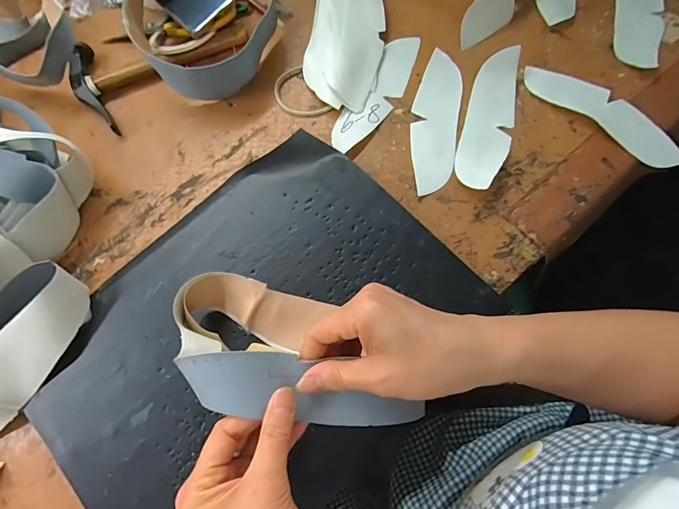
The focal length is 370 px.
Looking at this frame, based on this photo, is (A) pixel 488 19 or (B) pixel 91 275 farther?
(A) pixel 488 19

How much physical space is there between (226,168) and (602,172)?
433 mm

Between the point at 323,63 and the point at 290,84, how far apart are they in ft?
0.167

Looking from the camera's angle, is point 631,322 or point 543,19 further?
point 543,19

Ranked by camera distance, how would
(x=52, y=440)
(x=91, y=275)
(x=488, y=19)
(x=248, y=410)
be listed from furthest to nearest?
(x=488, y=19), (x=91, y=275), (x=52, y=440), (x=248, y=410)

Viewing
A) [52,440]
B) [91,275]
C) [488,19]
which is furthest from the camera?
[488,19]

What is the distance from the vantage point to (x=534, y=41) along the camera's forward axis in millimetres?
474

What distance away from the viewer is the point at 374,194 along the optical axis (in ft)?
1.342

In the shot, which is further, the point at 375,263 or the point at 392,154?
the point at 392,154

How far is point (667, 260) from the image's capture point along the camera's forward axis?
936mm

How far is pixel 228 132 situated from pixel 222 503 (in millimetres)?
398

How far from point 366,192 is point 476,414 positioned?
10.88 inches

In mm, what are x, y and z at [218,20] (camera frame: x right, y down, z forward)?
(-158, -305, 482)

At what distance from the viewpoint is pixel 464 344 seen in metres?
0.230

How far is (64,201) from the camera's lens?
1.349 ft

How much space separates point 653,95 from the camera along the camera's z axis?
0.477 meters

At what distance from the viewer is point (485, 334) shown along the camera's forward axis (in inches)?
9.47

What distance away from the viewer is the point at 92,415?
358 millimetres

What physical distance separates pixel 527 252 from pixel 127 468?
445mm

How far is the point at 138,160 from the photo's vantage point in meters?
0.463

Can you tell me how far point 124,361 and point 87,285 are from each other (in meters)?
0.106

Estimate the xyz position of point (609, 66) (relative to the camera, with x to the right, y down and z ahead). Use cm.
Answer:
(32.9, -22.8, 44.9)

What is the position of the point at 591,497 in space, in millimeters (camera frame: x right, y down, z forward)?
(125, 121, 184)
